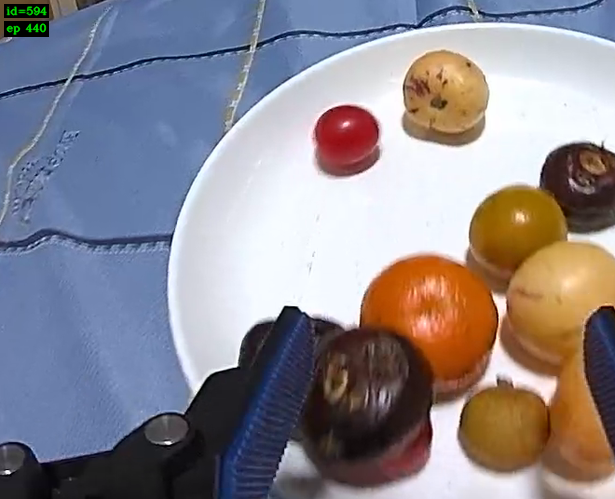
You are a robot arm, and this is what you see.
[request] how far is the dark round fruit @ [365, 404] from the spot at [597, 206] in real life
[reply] 12.9 cm.
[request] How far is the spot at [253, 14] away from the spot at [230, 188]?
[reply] 20.6 cm.
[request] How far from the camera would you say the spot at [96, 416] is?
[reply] 22.8 cm.
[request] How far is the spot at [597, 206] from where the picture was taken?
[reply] 20.6 cm.
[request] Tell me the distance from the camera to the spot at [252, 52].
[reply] 36.9 cm.
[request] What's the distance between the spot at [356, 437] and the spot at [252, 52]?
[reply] 29.0 cm.
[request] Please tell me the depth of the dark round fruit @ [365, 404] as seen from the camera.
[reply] 14.8 cm.
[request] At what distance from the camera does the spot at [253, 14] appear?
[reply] 39.8 cm.
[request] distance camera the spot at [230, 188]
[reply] 25.1 cm.
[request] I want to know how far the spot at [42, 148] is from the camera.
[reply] 35.7 cm.
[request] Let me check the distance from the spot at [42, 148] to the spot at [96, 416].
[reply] 20.7 cm.
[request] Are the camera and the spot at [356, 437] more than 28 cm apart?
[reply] No.
